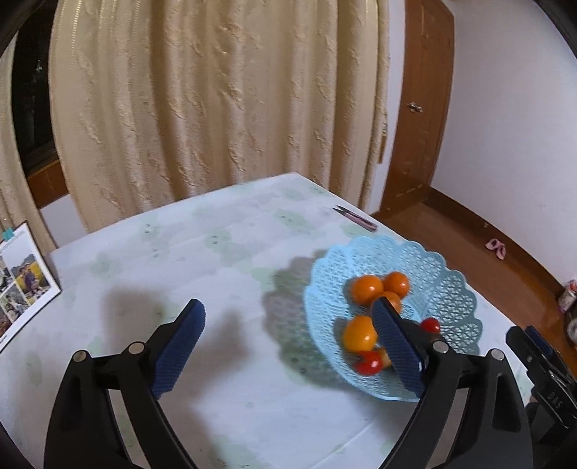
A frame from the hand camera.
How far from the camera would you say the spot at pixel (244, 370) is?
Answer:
0.200 m
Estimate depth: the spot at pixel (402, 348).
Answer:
0.071 m
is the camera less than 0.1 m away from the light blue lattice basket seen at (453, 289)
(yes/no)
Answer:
No
